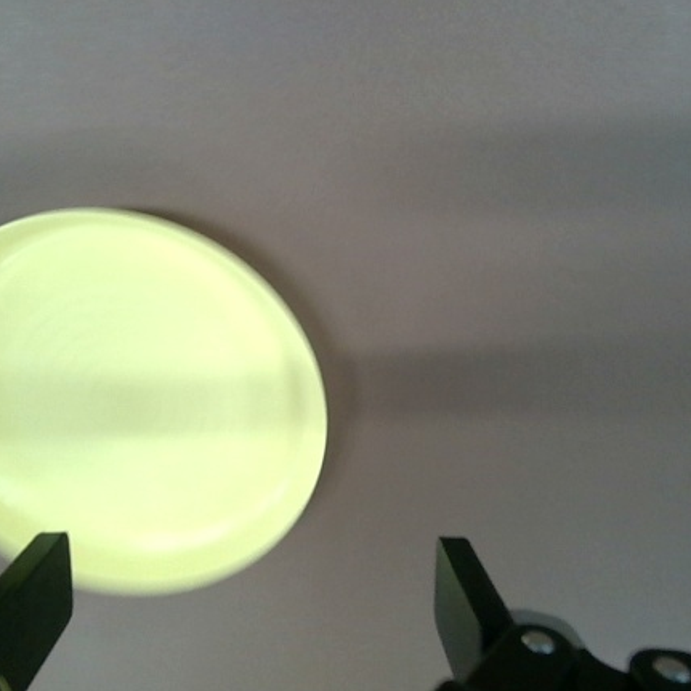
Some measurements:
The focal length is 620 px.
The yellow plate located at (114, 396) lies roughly 0.141 m from the fingertips.
